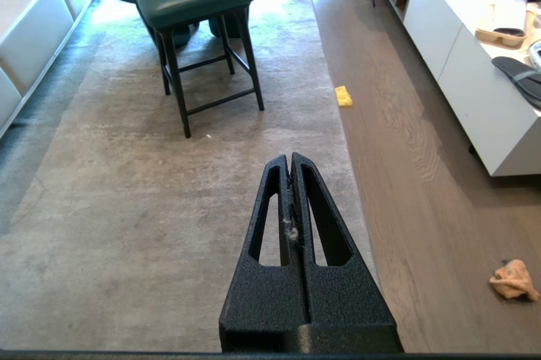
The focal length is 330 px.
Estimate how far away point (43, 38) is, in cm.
175.2
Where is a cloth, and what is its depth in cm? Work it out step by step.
Pixel: (513, 281)
Edges: (501, 295), (530, 276)
Apparent span = √((530 − 501)² + (295 − 276)²) = 35 px
Actual span ≈ 10.9 cm
Depth = focal length × actual span ÷ apparent span = 330 × 10.9 ÷ 35 = 102.8 cm
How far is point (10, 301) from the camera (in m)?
1.13
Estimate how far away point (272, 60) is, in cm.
192.9
